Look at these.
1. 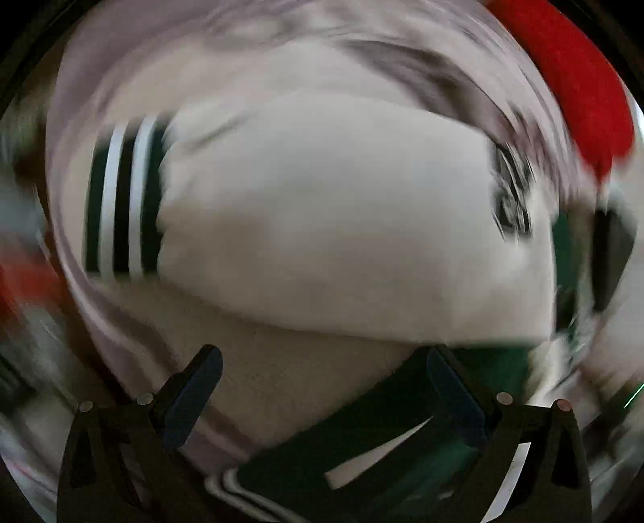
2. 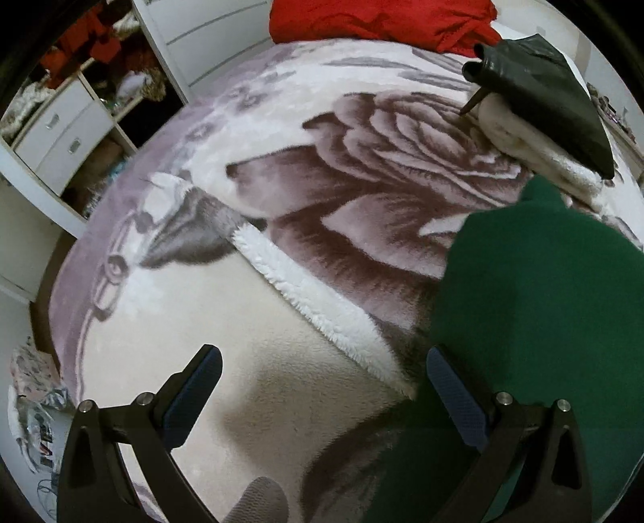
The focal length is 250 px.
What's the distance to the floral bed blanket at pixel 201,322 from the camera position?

8.1 in

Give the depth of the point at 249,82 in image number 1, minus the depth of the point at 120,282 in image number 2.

-4.3 in

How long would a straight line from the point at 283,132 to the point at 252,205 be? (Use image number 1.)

2.4 in

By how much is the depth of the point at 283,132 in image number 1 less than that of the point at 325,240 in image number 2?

2.3 in

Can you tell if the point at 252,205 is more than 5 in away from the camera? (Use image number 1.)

yes

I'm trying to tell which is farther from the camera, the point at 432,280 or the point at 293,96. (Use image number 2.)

the point at 293,96

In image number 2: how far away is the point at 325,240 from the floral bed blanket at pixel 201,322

5.4 in

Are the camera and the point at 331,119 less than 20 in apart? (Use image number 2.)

yes

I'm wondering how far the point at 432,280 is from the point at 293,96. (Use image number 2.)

15.3 in

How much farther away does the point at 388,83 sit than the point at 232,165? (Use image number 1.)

1.7 in

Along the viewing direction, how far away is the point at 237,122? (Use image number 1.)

5.9 in

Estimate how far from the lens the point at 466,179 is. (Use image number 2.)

9.3 in

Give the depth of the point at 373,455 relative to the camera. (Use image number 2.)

5.6 in

